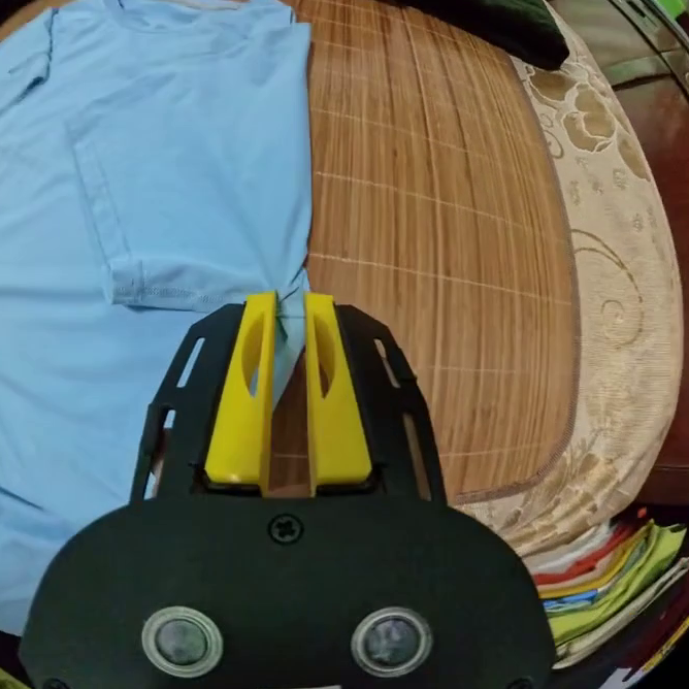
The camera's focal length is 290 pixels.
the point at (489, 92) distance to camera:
10 in.
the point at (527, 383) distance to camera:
10 in.
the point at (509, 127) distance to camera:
10 in.
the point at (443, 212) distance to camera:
9 in.
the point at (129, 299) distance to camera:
6 in.
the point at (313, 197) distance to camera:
8 in.
